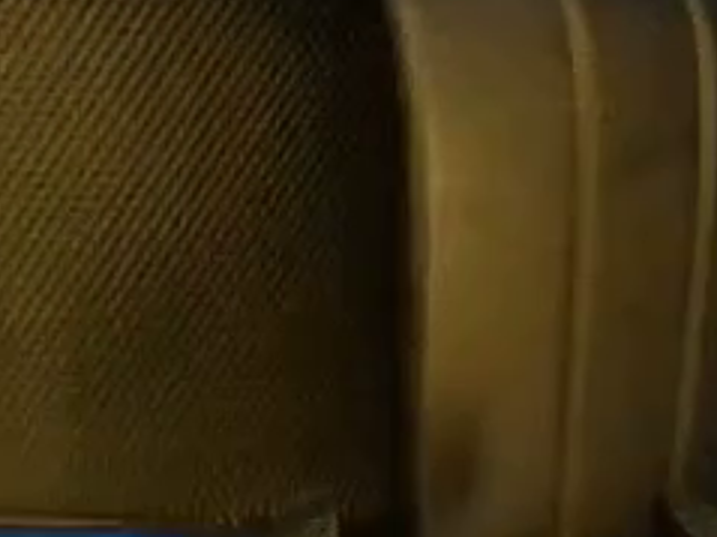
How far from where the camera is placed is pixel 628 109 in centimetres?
13.3

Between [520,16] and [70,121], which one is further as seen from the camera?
[70,121]

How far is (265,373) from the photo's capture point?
16.4 cm

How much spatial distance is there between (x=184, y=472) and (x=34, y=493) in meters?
0.025

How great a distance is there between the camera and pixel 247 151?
0.520 feet

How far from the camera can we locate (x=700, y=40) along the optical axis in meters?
0.140

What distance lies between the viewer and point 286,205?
16.0 centimetres

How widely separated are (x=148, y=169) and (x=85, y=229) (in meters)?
0.014

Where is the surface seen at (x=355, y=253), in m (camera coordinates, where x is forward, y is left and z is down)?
(0.160, 0.000, -0.002)

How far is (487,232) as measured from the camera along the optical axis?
4.84 inches

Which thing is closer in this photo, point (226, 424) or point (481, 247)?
point (481, 247)

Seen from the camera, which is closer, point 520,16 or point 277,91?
point 520,16

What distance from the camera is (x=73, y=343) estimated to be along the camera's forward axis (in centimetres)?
16.1

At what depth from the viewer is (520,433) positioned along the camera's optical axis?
132 millimetres

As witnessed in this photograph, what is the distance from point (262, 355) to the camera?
164 millimetres

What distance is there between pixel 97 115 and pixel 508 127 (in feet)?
0.216

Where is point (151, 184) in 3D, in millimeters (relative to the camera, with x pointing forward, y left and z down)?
(157, 32, -13)

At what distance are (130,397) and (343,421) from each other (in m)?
0.036

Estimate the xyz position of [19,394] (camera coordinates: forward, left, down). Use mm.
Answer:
(161, 55, 21)

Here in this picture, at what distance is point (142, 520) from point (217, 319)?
0.037 metres
